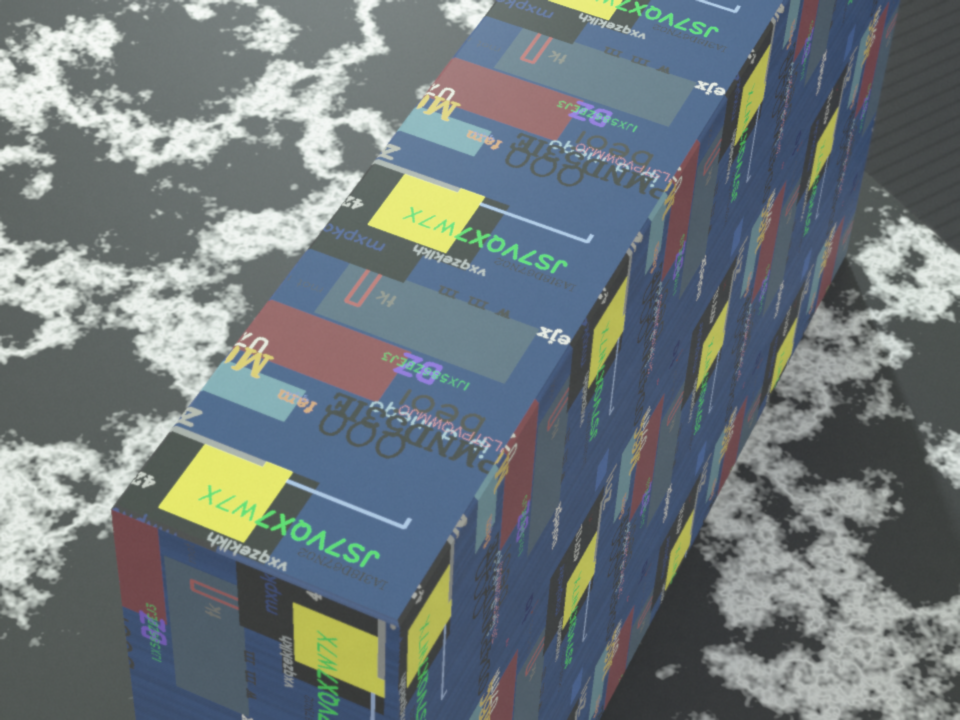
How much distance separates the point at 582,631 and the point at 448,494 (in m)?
0.14

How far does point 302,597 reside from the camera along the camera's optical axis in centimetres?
40.1

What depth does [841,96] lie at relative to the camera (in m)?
0.61

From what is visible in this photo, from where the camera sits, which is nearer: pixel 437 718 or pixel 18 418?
pixel 437 718

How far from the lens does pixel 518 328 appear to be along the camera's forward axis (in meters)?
0.44

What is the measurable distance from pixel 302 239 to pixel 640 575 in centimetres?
18.3

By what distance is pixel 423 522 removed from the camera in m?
0.41

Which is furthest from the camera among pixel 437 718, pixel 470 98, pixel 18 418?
pixel 18 418

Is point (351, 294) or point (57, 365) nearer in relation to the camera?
point (351, 294)

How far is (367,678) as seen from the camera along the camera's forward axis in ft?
1.34

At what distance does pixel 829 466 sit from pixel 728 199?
0.518 ft

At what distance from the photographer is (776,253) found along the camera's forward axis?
0.60 metres

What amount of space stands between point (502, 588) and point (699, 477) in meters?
0.17

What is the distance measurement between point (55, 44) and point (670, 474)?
0.978ft

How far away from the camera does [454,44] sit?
779mm

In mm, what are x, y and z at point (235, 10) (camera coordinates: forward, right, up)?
(786, -81, 115)

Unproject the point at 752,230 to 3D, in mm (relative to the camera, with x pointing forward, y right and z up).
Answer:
(564, 64, 31)

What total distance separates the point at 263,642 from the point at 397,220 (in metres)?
0.09

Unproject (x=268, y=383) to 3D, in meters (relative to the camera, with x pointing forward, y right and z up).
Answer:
(0.429, -0.038, -0.004)

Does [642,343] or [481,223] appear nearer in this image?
[481,223]

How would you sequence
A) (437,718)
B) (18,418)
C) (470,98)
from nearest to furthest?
(437,718), (470,98), (18,418)

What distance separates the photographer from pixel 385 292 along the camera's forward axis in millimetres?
445

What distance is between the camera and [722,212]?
1.717 ft
